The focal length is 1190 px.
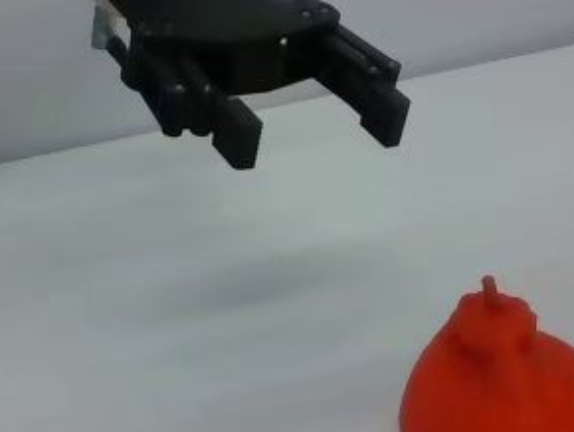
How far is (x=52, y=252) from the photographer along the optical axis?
72.1 centimetres

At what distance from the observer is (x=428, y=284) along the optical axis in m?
0.619

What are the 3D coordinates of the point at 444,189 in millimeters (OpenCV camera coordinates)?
(95, -16, 727)

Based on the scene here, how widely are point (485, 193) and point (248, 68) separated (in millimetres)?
282

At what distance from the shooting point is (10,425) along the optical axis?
1.812ft

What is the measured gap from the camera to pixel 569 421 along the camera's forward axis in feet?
1.454

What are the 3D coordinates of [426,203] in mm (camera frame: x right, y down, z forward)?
(83, -8, 713)

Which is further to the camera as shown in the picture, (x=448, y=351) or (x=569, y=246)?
(x=569, y=246)

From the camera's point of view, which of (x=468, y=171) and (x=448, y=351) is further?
(x=468, y=171)

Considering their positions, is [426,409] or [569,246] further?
[569,246]

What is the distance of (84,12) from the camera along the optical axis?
0.863 m

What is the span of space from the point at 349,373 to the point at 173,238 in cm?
19.8

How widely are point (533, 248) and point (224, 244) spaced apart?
0.581ft

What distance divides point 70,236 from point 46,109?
0.178 m

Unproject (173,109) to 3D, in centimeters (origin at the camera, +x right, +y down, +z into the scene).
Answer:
(-4.3, -4.0, 45.4)

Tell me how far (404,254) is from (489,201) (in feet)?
0.260

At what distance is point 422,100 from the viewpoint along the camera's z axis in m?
0.879

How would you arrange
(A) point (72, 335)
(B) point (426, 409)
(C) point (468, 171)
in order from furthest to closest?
(C) point (468, 171)
(A) point (72, 335)
(B) point (426, 409)

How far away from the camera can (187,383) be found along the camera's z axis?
0.564m

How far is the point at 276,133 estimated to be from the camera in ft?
2.806

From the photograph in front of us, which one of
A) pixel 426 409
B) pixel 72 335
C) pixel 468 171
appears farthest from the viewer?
pixel 468 171

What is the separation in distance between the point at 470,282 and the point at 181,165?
279mm

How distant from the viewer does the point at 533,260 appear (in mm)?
629
